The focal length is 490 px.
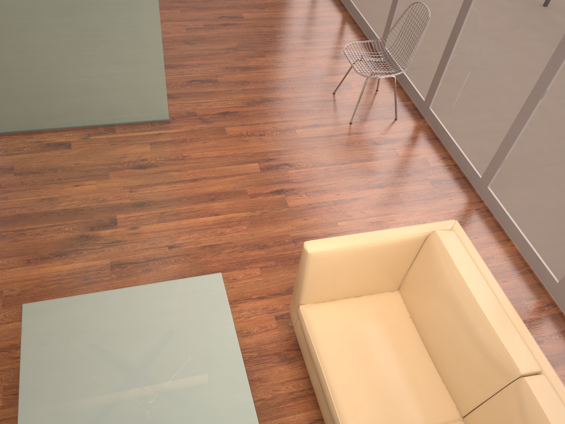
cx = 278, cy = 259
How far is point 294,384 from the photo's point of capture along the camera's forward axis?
2.75m

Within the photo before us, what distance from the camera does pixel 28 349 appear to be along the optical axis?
212cm

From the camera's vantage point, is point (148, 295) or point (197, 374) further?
point (148, 295)

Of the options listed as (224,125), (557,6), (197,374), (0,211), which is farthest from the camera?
(224,125)

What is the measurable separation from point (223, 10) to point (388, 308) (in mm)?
4180

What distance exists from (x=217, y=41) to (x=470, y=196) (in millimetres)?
2920

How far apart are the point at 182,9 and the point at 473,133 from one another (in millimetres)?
3367

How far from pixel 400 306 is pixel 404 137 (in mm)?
2115

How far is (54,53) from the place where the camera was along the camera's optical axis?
3.37m

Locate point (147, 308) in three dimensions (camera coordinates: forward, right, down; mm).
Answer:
(2308, -623, 232)

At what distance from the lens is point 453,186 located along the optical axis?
12.9ft

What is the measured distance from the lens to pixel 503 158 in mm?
3557

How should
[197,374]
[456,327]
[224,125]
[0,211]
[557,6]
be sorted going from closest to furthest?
1. [197,374]
2. [456,327]
3. [557,6]
4. [0,211]
5. [224,125]

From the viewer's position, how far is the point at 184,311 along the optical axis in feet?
7.61

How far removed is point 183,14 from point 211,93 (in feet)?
4.71

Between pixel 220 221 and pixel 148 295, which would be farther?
pixel 220 221

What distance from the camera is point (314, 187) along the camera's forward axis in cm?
375

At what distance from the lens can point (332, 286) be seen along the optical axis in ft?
8.37

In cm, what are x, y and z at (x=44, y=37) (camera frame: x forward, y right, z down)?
(327, -157, -149)

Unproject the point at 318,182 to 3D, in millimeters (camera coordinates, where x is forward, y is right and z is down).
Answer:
(3789, 305, -598)

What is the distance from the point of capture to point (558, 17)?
2946 millimetres

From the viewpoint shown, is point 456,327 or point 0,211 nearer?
point 456,327

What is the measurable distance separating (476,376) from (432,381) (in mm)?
264
